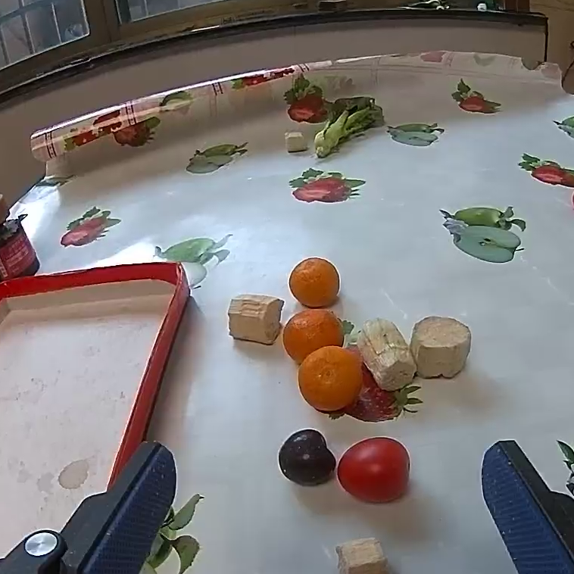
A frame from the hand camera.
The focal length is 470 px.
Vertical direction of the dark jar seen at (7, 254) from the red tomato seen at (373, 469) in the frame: up
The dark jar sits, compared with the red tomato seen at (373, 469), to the left in the photo.
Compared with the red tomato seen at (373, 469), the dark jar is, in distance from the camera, farther.
